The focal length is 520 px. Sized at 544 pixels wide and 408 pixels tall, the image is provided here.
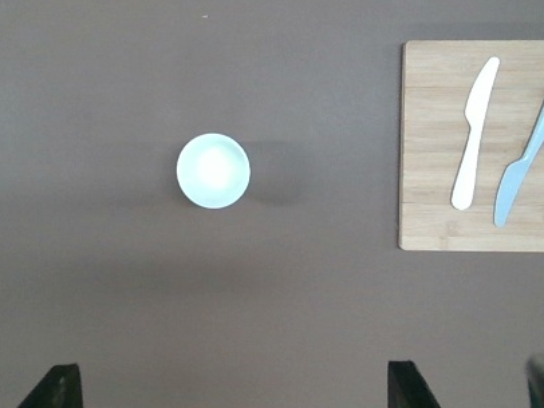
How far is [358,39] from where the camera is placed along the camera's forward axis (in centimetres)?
58.3

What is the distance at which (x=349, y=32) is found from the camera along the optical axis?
582 mm

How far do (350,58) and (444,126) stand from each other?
130 millimetres

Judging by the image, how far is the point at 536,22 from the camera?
1.875 ft

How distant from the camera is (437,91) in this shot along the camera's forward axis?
572 mm

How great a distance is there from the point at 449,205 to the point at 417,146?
0.250ft

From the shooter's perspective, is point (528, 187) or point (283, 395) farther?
point (283, 395)

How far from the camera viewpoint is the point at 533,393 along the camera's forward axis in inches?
4.53

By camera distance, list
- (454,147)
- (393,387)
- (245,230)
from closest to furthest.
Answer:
(393,387)
(454,147)
(245,230)

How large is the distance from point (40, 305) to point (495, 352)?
21.64 inches

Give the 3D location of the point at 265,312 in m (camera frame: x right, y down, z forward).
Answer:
(-0.007, 0.129, 0.626)

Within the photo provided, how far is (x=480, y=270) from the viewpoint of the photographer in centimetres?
60.8

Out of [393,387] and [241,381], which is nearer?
[393,387]

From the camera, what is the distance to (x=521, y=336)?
2.019 ft

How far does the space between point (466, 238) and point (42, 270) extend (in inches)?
19.88

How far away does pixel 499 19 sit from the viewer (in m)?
0.573

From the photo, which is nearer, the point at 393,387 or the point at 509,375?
the point at 393,387

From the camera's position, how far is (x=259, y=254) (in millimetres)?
618

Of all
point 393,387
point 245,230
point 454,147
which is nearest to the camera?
point 393,387

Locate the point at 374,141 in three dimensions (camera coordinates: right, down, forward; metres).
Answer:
(0.118, -0.073, 0.596)

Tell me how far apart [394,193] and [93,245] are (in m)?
0.364

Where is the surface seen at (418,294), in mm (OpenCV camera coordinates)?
(172, 107, 615)

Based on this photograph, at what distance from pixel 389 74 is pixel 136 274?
38.0 centimetres
